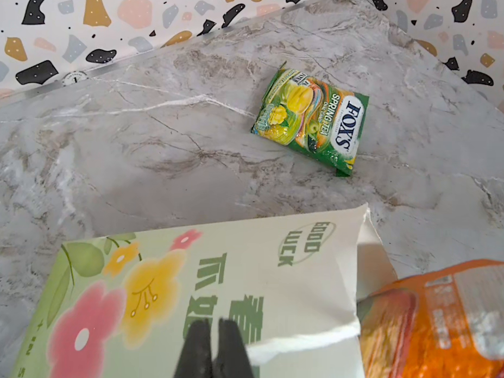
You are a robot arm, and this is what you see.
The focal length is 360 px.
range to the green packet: 51 cm
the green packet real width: 14 cm
